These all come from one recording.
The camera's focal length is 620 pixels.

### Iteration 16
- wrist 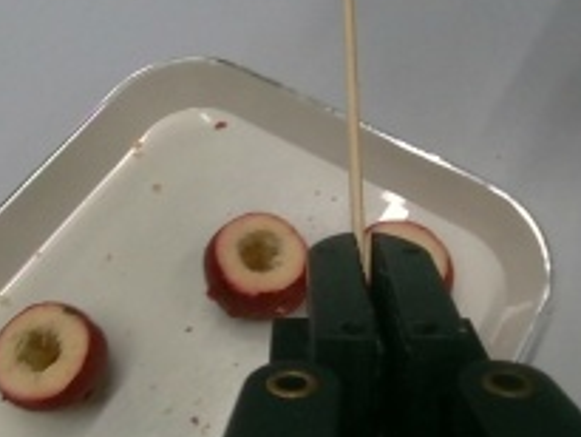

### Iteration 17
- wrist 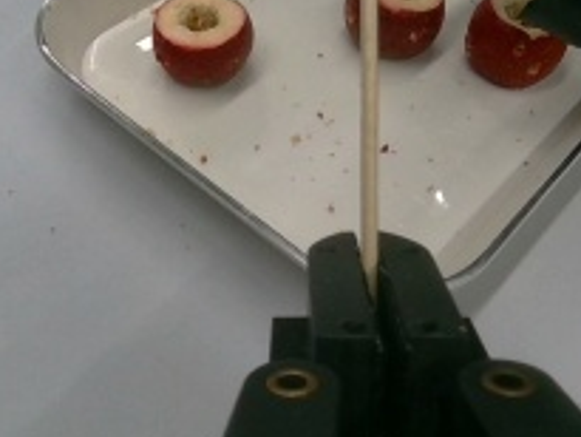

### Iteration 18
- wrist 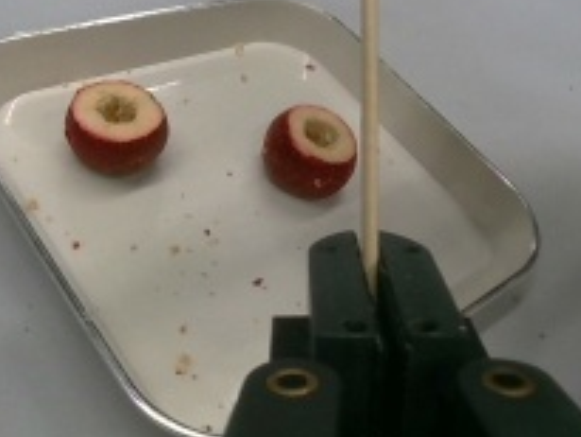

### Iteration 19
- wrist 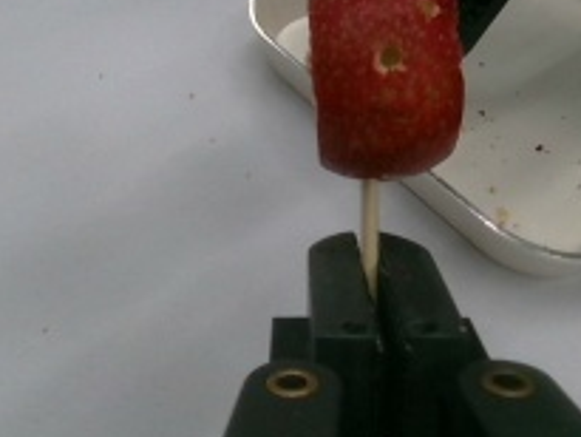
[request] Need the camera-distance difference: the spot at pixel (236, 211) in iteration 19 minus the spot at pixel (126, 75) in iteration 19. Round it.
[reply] -3 centimeters.
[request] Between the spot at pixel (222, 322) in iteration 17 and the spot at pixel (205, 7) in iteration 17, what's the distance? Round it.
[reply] 10 centimeters.
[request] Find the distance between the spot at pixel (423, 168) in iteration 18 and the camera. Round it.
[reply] 24 centimeters.
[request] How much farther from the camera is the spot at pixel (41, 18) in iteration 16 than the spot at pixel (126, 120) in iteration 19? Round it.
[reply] 6 centimeters.
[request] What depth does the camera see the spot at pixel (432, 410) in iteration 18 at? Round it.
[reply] 7 centimeters.
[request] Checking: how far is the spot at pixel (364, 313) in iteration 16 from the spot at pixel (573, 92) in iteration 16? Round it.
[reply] 18 centimeters.
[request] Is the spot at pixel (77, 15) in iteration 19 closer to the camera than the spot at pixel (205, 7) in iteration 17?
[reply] No.
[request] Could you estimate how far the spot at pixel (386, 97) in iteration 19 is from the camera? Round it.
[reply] 8 centimeters.
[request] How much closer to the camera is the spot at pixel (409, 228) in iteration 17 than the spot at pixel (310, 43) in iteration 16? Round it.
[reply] 8 centimeters.
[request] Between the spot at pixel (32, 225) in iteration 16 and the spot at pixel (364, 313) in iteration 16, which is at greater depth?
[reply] The spot at pixel (32, 225) in iteration 16.
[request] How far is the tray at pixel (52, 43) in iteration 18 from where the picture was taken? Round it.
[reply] 20 centimeters.
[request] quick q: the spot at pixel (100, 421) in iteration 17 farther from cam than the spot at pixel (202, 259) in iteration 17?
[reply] No.
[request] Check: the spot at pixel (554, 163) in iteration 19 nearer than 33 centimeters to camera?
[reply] Yes.
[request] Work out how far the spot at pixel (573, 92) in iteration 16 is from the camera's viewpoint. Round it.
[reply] 22 centimeters.
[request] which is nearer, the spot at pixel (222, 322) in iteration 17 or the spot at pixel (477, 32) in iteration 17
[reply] The spot at pixel (222, 322) in iteration 17.
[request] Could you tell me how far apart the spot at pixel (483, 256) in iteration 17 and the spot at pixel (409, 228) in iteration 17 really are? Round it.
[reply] 3 centimeters.
